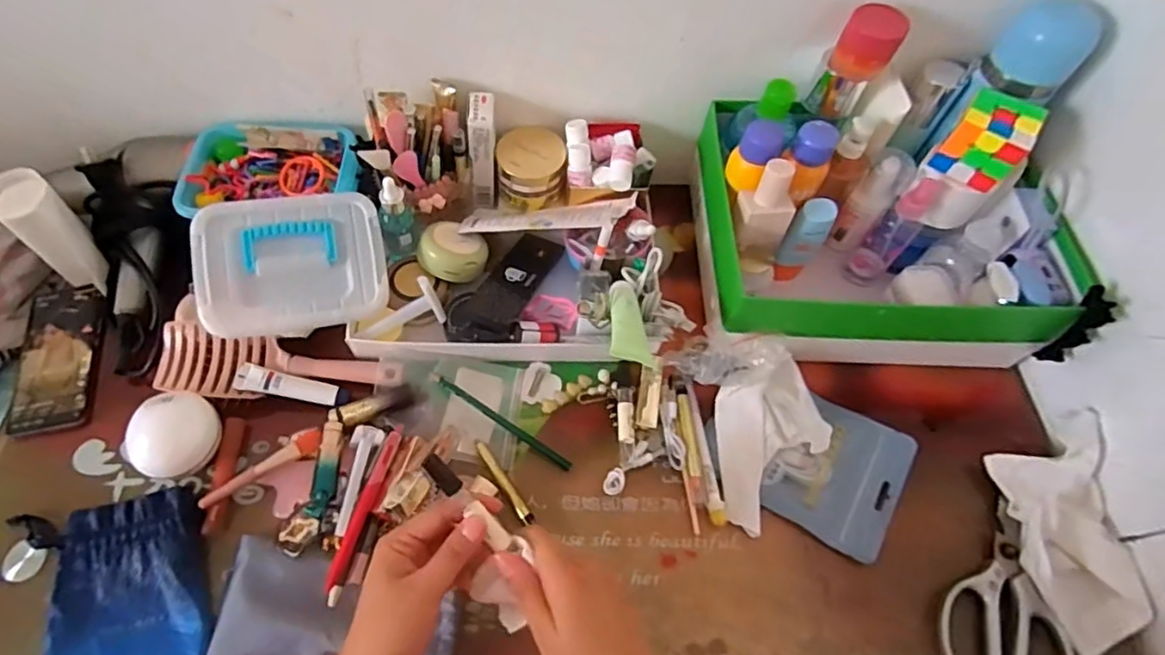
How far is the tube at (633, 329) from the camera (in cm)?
52.9
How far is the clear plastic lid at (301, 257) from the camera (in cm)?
59.1
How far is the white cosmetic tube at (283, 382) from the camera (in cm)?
59.1
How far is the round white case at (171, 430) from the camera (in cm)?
55.7
